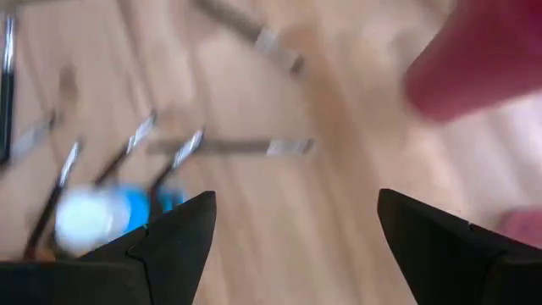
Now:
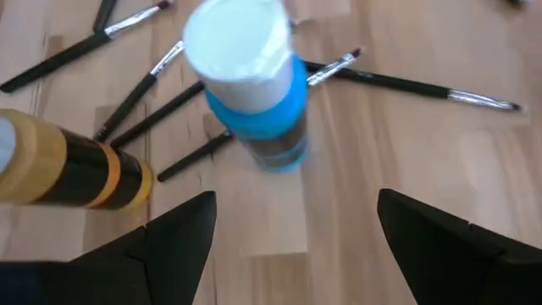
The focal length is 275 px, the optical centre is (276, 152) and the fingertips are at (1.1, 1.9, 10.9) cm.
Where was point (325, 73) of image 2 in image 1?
[183, 153]
